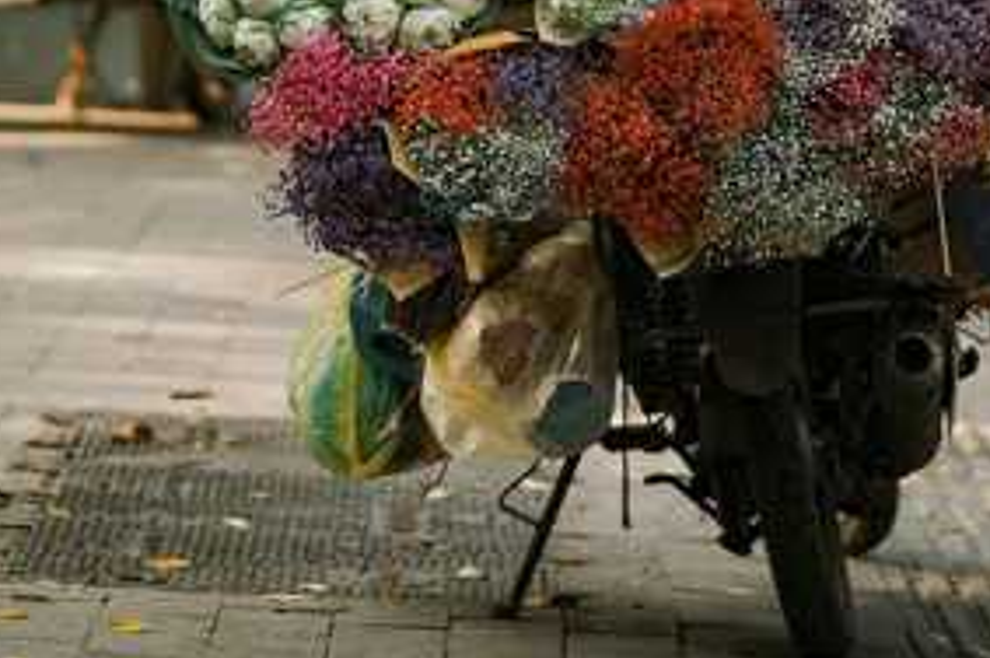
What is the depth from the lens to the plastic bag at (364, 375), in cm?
762.1
